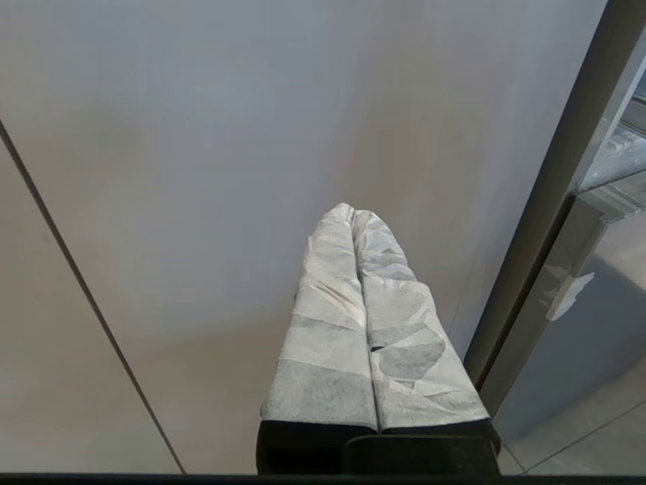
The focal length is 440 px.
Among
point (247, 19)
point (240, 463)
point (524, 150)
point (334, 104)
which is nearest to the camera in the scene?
point (247, 19)

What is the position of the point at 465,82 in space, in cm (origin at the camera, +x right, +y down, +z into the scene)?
(13.2, -14.8, 40.9)

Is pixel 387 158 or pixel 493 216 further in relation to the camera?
pixel 493 216

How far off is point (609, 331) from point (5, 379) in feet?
3.10

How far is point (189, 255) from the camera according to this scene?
40.5 cm

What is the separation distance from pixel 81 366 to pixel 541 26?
1.810ft

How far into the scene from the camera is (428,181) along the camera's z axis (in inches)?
18.81

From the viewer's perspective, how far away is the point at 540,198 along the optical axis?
0.61 meters

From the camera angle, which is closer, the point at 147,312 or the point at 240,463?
the point at 147,312

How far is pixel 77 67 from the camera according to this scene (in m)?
0.27

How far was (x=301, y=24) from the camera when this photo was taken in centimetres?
31.1

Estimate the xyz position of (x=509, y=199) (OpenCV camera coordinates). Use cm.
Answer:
(24.0, -5.6, 57.0)

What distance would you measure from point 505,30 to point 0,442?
650 millimetres

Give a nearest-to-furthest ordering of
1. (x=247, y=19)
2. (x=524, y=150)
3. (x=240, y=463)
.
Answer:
(x=247, y=19) < (x=524, y=150) < (x=240, y=463)

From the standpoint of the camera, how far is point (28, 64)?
0.26 metres

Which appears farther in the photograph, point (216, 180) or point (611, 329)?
point (611, 329)

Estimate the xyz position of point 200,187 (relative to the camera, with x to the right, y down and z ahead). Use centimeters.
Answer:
(-10.3, -4.6, 36.3)

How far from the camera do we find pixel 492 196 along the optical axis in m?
0.55

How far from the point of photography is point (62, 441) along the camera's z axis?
0.50 metres

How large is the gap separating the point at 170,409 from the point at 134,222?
0.30 metres

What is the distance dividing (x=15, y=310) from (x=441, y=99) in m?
0.42

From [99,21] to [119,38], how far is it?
1.3cm

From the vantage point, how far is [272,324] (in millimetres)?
522
